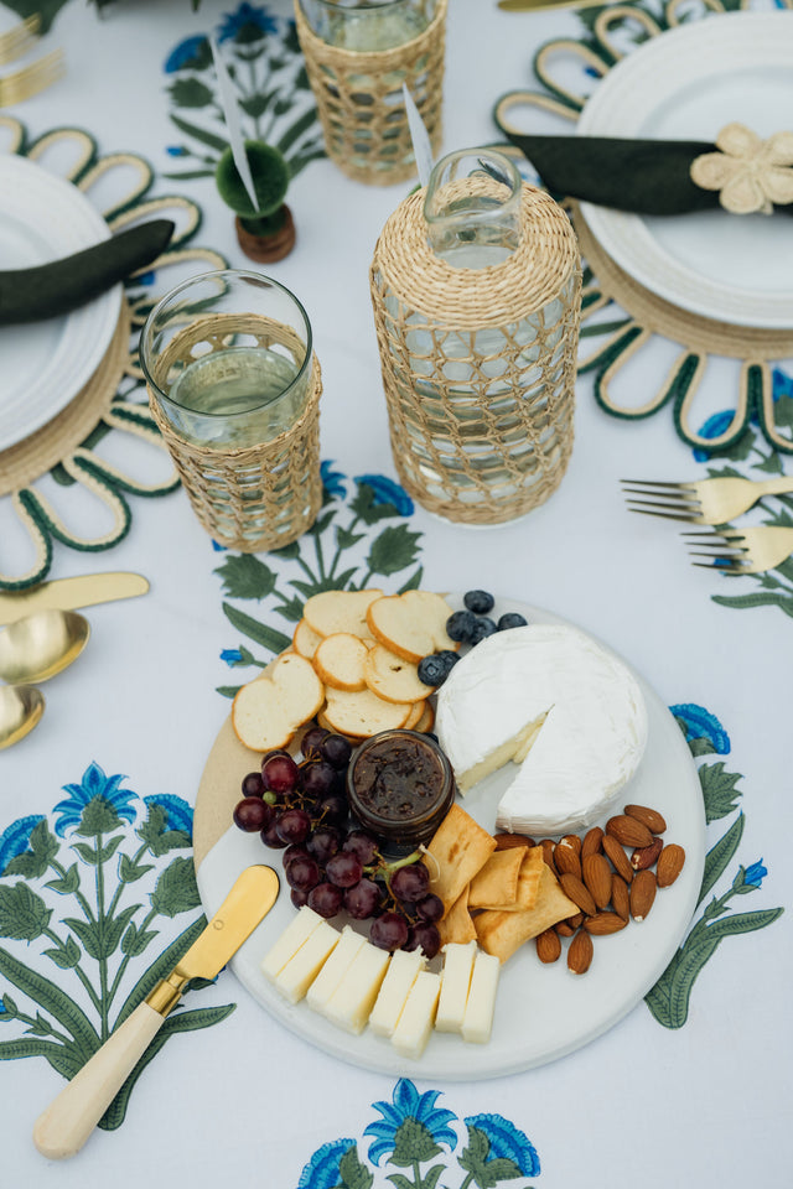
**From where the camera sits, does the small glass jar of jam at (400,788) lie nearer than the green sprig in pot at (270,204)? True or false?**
True.

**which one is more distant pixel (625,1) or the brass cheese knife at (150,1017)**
Pixel (625,1) lies farther out.

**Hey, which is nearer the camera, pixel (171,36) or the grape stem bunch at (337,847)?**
It's the grape stem bunch at (337,847).

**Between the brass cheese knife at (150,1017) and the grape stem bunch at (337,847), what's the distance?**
12.7 cm

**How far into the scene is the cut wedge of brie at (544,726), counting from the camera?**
Somewhere near 83.5 cm.

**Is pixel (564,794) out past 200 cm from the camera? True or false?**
False.

